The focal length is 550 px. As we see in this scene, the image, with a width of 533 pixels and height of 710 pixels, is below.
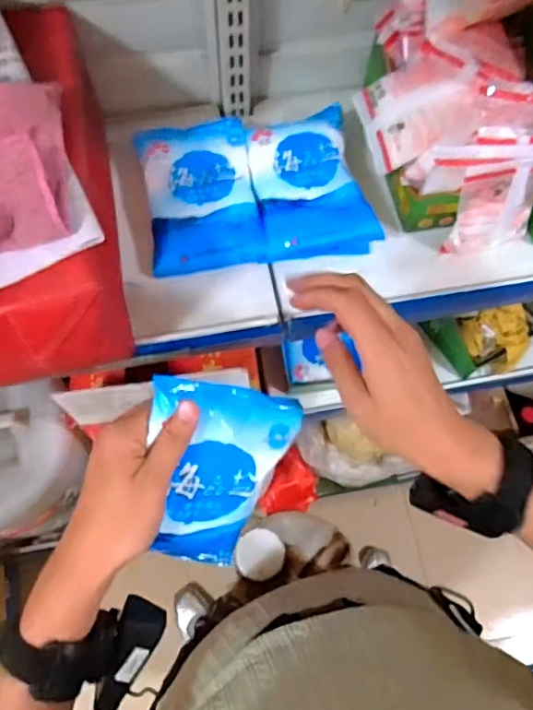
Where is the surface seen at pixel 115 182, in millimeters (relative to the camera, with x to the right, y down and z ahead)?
(-168, -193, 617)

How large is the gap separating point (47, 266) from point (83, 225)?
4.1 centimetres

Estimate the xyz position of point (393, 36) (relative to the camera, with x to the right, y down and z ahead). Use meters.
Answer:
(0.130, -0.326, 0.566)

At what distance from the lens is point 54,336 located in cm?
43.7

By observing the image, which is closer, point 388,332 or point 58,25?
point 388,332

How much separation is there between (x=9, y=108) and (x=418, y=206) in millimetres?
381

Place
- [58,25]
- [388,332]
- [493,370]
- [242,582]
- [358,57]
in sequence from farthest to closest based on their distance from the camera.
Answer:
1. [242,582]
2. [493,370]
3. [358,57]
4. [58,25]
5. [388,332]

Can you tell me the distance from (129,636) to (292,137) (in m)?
0.479

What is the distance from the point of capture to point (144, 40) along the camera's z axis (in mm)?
593

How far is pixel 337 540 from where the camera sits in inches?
43.39

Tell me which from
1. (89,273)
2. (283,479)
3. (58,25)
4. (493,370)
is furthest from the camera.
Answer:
(283,479)

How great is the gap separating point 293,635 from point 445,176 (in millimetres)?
411

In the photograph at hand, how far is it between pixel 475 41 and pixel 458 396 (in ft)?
2.341

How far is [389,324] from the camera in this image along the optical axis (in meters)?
0.363

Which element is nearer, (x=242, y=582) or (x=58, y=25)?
(x=58, y=25)

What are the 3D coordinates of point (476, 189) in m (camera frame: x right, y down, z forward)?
(0.191, -0.151, 0.505)

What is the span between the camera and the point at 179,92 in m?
0.638

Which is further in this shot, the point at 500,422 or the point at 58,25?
the point at 500,422

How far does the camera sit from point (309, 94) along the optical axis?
25.64 inches

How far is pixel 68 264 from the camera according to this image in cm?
41.9

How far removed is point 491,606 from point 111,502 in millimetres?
1328

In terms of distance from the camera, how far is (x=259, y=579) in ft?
3.443

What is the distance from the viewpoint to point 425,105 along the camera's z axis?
1.749 ft
